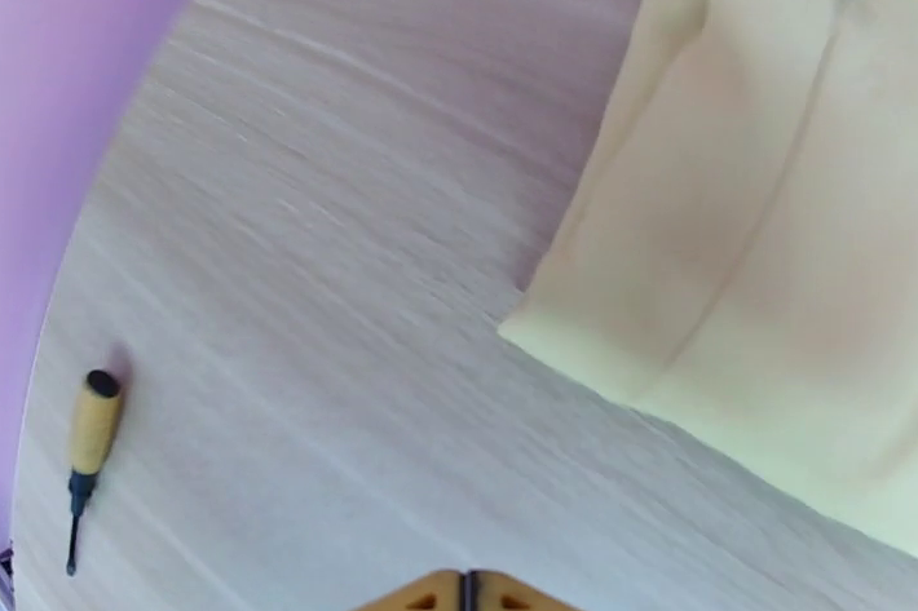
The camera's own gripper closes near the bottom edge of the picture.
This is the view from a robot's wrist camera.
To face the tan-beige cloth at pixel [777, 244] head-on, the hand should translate 7.8 cm right and 4.7 cm up.
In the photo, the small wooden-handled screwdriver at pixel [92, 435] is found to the left of the gripper.
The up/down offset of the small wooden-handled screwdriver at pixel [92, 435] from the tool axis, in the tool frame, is 5.7 cm down.
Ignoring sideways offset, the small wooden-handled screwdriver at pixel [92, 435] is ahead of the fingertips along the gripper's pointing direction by 10.0 cm.
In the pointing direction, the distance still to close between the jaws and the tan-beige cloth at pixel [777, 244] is 5.7 cm.
